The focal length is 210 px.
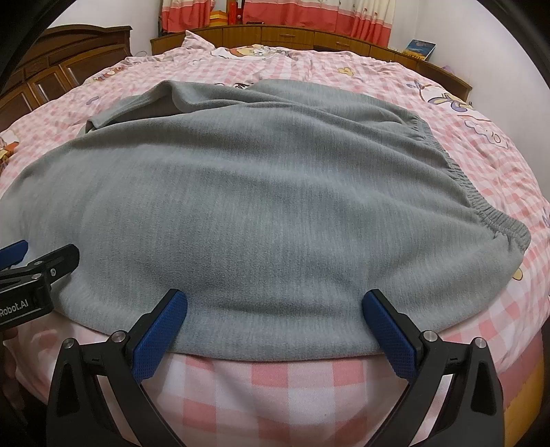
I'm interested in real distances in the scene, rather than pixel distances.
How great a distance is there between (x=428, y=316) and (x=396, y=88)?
61.4cm

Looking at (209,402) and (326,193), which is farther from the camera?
(326,193)

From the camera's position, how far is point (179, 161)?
4.59 inches

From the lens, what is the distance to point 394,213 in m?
0.116

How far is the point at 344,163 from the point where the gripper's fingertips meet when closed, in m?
0.093

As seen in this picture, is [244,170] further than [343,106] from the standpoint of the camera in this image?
No

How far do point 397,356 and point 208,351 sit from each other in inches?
3.18

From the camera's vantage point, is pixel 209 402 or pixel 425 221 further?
pixel 425 221

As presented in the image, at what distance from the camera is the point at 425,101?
40.7cm

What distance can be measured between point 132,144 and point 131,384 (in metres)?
0.175

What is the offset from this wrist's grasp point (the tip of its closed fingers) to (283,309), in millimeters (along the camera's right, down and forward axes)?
(2, -1, -36)

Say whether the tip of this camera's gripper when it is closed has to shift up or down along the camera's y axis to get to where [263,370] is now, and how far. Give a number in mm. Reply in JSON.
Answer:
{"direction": "down", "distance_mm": 26}

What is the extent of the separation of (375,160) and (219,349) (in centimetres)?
15.2

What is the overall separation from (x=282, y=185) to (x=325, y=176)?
29mm

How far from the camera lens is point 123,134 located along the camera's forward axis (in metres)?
0.138

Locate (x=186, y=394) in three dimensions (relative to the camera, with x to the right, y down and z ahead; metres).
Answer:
(-0.040, 0.074, 0.068)

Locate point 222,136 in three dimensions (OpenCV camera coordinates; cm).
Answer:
(-3.5, -6.3, 12.8)

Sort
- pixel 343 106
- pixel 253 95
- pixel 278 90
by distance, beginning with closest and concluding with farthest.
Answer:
pixel 253 95 → pixel 343 106 → pixel 278 90

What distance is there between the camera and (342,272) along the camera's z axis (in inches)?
3.99

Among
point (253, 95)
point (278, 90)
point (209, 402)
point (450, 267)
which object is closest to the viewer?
point (209, 402)

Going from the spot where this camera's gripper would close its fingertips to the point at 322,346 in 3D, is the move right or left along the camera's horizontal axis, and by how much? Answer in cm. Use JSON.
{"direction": "right", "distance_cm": 2.0}

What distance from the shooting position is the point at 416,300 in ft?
0.309

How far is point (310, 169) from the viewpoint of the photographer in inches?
4.91

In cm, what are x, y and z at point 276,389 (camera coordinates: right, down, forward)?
(0.1, 7.0, 7.4)

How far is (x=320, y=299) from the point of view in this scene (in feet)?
0.311

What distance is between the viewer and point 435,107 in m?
0.348
